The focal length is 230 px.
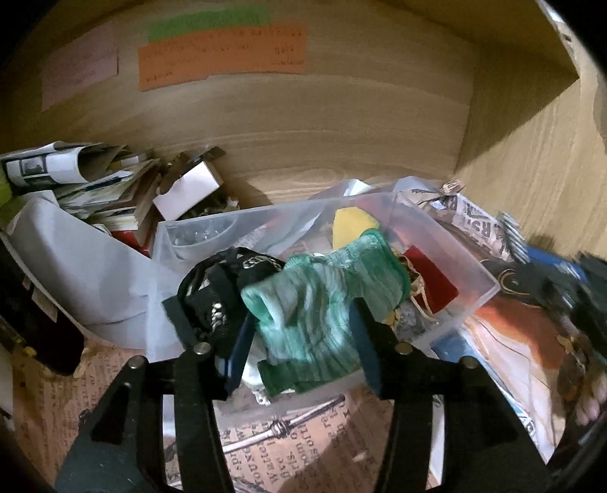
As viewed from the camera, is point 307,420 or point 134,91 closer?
point 307,420

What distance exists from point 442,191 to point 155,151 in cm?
48.6

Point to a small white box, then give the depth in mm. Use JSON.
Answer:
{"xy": [186, 193], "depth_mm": 215}

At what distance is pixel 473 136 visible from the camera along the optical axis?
0.31 meters

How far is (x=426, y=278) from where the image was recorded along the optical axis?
0.677ft

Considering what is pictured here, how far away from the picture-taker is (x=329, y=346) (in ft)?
0.36

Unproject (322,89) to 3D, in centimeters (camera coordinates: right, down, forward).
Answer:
(2.4, -19.6, 24.6)

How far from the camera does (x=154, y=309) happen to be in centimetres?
11.0

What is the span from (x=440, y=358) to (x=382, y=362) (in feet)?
0.49

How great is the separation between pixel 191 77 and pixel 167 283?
0.23 meters

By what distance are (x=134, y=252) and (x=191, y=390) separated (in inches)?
7.56

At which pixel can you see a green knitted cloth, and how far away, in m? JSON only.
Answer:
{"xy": [326, 303], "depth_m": 0.120}

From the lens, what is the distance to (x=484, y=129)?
0.908ft

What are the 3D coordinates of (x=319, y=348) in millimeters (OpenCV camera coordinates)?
(8, 52, 108)

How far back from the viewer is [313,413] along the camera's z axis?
0.14 metres

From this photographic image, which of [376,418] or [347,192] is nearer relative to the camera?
[376,418]

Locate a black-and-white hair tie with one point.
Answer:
(216,288)

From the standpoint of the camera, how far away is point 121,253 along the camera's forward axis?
17.6cm

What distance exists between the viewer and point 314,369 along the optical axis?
0.10 m

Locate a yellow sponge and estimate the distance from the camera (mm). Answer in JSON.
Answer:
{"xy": [353, 224], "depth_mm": 212}

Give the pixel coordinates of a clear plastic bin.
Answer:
(470,266)

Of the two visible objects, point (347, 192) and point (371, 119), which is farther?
point (347, 192)
